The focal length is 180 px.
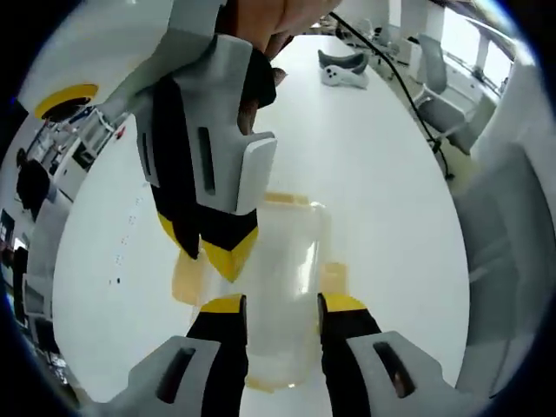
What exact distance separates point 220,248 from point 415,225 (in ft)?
0.84

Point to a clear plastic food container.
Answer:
(287, 287)

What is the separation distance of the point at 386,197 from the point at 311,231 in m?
0.12

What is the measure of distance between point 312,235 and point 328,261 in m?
0.04

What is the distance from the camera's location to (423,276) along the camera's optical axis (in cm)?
17.8

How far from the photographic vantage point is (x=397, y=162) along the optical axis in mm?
271

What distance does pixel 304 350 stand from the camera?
16.0cm

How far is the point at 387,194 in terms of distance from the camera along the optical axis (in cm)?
24.3

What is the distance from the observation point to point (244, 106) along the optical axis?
0.204 feet

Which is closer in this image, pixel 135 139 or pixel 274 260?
pixel 274 260

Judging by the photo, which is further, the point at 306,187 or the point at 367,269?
the point at 306,187

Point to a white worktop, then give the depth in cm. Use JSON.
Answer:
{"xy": [365, 165], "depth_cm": 27.3}

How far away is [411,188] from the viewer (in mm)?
243

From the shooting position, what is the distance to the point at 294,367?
0.15 meters

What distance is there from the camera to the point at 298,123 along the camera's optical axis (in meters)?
0.34

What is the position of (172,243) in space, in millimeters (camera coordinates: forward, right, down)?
(241, -167, 53)

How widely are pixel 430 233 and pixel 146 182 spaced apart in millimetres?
534

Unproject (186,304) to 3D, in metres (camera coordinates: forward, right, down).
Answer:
(0.195, -0.126, 0.125)

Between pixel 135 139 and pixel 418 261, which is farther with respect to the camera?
pixel 135 139
